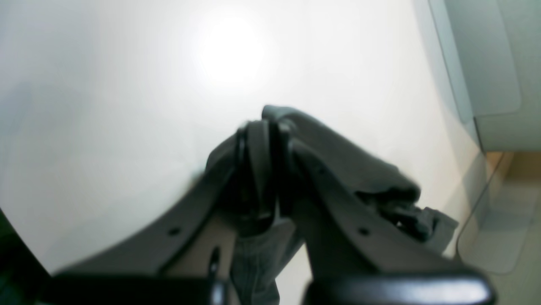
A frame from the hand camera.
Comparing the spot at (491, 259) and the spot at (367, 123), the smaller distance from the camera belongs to the spot at (367, 123).
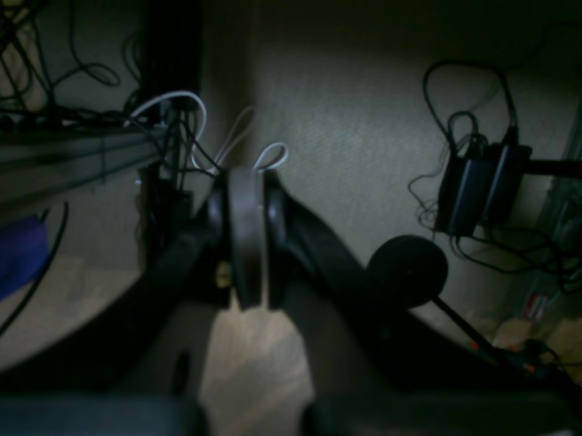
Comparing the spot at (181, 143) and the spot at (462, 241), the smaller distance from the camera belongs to the spot at (181, 143).
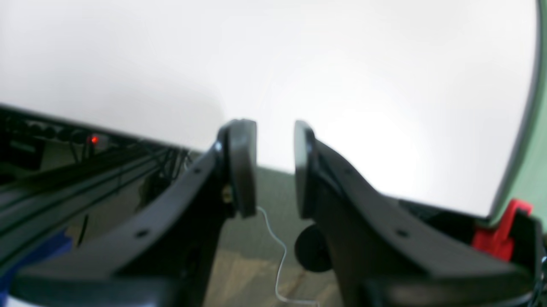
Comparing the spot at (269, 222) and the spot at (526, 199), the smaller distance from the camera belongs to the spot at (526, 199).
